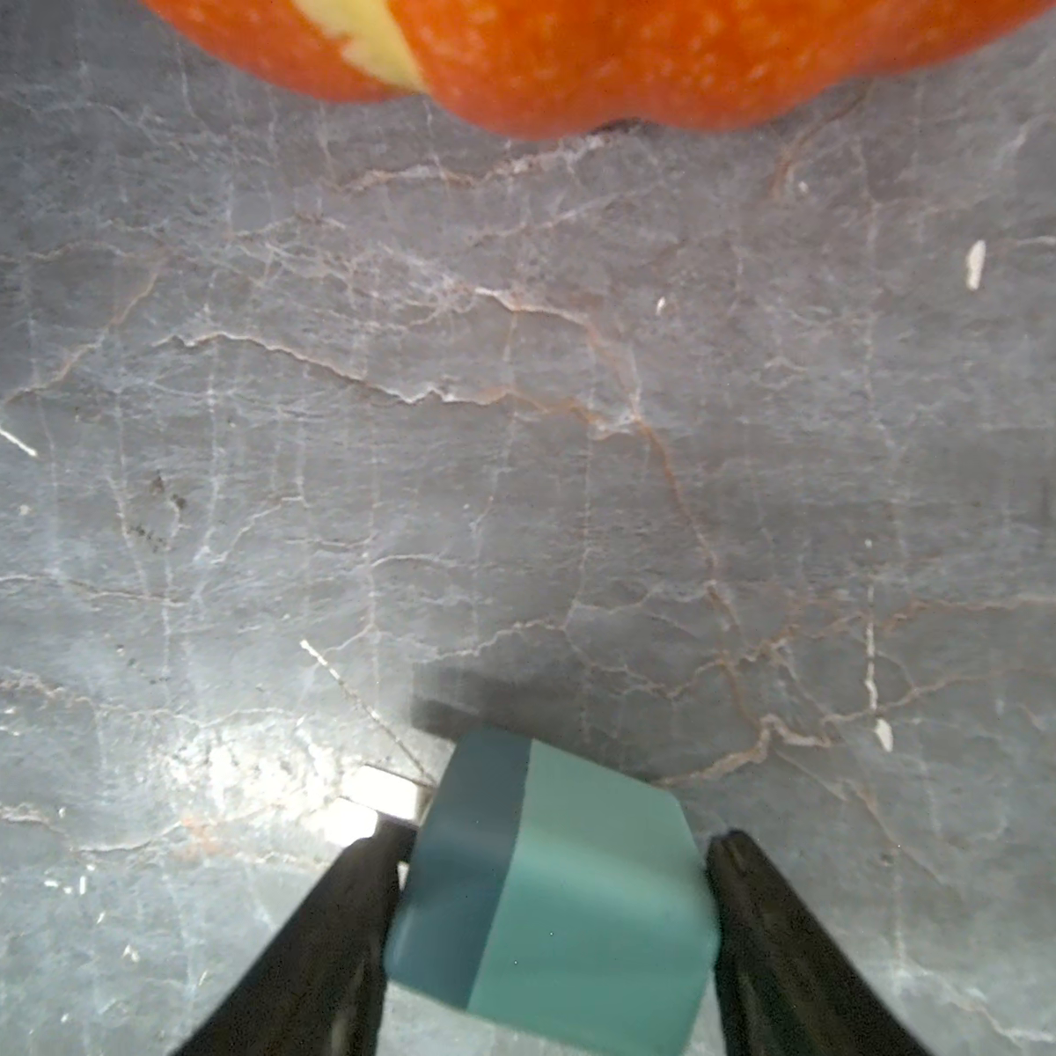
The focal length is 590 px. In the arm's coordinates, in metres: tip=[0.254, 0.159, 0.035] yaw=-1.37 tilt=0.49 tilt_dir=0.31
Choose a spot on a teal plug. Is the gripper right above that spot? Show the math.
Teal plug: pixel (573, 904)
Where the gripper would land: (554, 863)
Gap right in the picture: about 0.004 m
Gap up in the picture: about 0.000 m
Picture right, in the arm's axes = (cos(yaw), sin(yaw)) = (cos(-1.37), sin(-1.37)) = (0.199, -0.980)
Picture up, in the arm's axes = (-sin(yaw), cos(yaw)) = (0.980, 0.199)
Move = gap right * picture right + gap up * picture up = 0.004 * (0.199, -0.980) + 0.000 * (0.980, 0.199) = (0.001, -0.004) m
New position = tip + move = (0.254, 0.159) + (0.001, -0.004) = (0.255, 0.155) m
Length of the move = sqrt(0.001^2 + (-0.004)^2) = 0.004 m
Lined up (within 0.02 m)? 0.004 < 0.02, so yes
